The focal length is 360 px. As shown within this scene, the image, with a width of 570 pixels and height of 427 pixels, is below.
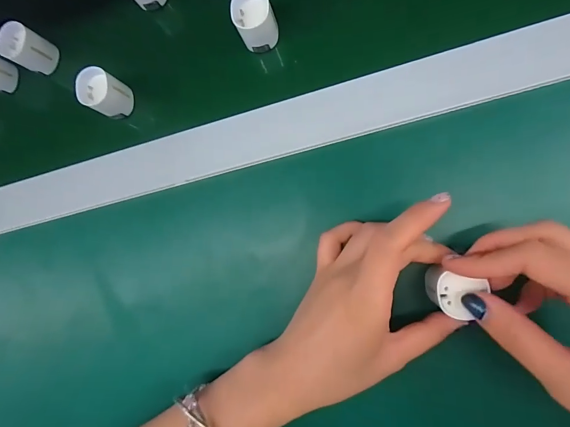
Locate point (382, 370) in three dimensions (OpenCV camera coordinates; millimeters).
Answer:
(58, 93, 213)

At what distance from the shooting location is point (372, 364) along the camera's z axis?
8.23 inches

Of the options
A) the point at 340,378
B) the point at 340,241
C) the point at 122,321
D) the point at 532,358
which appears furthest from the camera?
the point at 122,321

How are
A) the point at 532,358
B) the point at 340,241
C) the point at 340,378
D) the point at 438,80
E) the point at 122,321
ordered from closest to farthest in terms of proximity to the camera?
the point at 532,358, the point at 340,378, the point at 340,241, the point at 438,80, the point at 122,321

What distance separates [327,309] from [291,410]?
0.212 ft

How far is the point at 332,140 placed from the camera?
0.274 meters

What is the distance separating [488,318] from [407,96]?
0.165 meters

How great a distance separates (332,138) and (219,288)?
14.6 centimetres

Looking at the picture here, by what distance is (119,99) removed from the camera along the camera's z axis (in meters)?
0.285

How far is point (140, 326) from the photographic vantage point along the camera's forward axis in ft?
0.966

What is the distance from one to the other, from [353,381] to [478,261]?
9.8cm

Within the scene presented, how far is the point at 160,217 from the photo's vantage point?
0.935ft

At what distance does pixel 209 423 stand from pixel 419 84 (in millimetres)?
276

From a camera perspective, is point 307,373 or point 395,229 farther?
point 307,373

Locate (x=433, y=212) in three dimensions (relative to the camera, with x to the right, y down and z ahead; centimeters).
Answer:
(7.9, -0.1, 19.3)

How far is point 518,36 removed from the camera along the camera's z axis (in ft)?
0.837

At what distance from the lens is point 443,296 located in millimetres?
212

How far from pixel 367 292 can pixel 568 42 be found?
21.9 cm

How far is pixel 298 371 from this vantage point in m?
0.214

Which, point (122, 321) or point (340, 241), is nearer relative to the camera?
point (340, 241)

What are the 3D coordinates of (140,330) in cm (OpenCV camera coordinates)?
(-12.2, 9.9, 29.5)

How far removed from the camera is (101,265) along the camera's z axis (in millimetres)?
293
